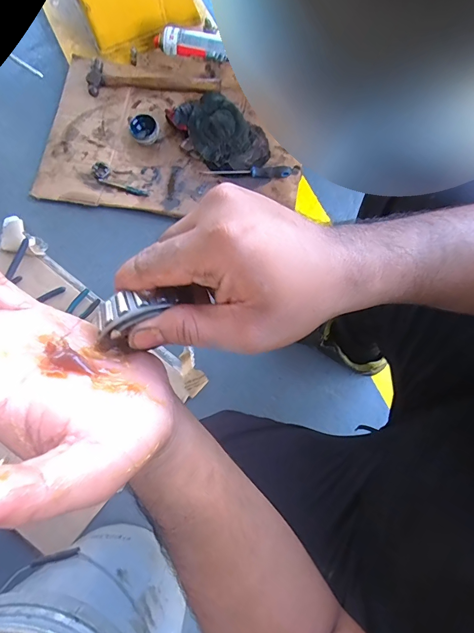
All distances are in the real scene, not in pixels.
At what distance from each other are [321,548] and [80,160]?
3.220 feet

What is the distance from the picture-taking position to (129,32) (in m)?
1.039

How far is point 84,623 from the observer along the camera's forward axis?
0.406 meters

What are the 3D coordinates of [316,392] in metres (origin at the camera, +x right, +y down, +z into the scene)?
(0.173, 0.165, 0.794)

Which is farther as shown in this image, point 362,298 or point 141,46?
point 141,46

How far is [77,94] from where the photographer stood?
973 mm

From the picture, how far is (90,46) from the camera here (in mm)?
1028

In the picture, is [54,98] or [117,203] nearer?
[117,203]

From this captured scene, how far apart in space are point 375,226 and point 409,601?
402 millimetres

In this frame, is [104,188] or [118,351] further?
[104,188]

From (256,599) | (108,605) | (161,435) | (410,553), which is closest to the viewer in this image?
(161,435)

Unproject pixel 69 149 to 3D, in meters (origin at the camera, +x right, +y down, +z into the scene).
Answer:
(-0.434, -0.432, 0.947)

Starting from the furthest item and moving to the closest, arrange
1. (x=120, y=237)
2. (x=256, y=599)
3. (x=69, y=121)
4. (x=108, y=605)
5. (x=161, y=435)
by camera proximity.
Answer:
(x=69, y=121), (x=120, y=237), (x=108, y=605), (x=256, y=599), (x=161, y=435)

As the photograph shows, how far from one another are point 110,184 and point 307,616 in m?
0.929

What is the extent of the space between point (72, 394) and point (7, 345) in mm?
40

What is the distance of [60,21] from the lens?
1062mm

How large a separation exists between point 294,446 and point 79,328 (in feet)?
1.281

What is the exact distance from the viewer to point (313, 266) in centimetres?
18.5

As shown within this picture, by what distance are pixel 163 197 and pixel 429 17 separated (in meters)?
0.671

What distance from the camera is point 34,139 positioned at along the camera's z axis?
3.149ft

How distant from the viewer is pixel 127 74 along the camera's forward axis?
97.6 centimetres

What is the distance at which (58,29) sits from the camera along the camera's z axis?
1062 millimetres

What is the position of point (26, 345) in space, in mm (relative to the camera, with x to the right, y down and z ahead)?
(-103, 14, 180)
